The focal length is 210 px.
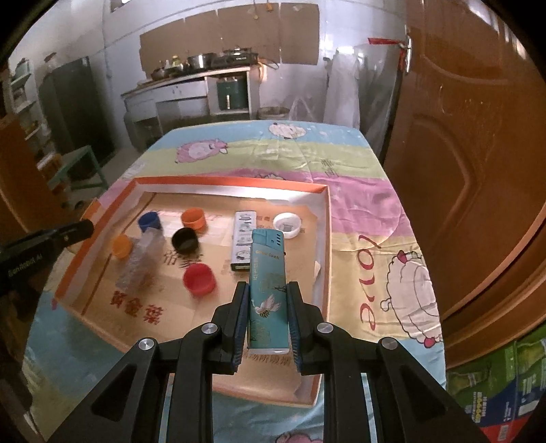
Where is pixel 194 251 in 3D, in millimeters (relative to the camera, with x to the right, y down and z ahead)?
(-81, 20, 219)

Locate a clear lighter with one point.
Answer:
(142, 261)

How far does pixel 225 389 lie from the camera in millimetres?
130

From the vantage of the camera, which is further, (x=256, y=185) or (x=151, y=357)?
(x=256, y=185)

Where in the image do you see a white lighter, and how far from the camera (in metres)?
(243,244), 0.210 metres

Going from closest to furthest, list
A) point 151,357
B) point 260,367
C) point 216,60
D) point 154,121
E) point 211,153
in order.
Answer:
point 151,357
point 260,367
point 211,153
point 216,60
point 154,121

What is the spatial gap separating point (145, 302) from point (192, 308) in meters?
0.055

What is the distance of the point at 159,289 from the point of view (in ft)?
0.626

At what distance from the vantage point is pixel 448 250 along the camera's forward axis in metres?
0.410

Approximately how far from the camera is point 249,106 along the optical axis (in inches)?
55.67

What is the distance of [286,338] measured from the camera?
0.106m

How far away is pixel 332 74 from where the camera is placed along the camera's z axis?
0.978m

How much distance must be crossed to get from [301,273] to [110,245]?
251 millimetres

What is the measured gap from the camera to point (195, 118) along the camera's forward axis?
1.644 meters

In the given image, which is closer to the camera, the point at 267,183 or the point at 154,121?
the point at 267,183

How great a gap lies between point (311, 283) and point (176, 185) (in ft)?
0.758

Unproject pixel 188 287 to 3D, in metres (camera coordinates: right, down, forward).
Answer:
(-0.074, 0.050, 0.181)

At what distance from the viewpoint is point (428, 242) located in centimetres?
51.7

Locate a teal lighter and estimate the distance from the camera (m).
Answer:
(266, 283), 0.122 m

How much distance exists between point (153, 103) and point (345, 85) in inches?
58.88
